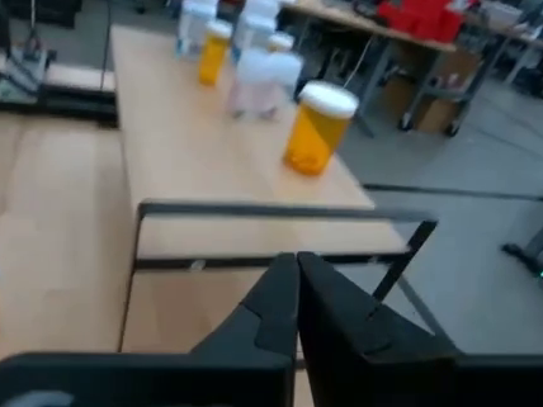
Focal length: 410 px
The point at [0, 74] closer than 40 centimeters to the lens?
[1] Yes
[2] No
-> 2
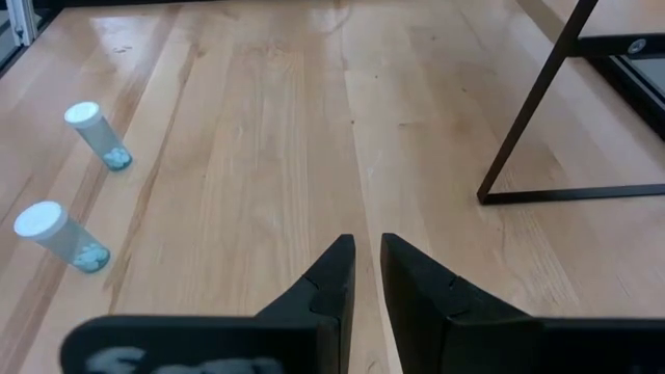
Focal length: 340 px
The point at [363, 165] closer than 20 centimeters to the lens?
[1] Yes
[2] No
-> 2
